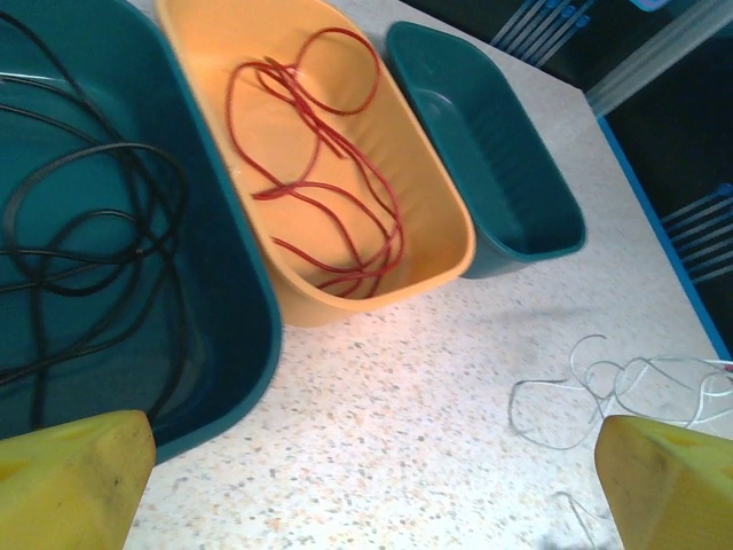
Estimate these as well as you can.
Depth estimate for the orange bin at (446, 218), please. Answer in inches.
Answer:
12.8 inches
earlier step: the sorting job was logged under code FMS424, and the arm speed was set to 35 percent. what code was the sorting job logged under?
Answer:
the sorting job was logged under code FMS424.
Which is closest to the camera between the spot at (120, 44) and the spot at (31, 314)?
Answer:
The spot at (31, 314)
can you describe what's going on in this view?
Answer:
a speckled white tabletop holds two dark teal bins and an orange one, with black cables in the big teal bin and red ones in the orange bin. the smaller teal bin looks empty, and some thin white cable lies loose on the table. two yellow gripper fingers show at the bottom corners.
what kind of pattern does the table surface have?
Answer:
small scattered speckles
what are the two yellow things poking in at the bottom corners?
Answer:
the gripper's fingers
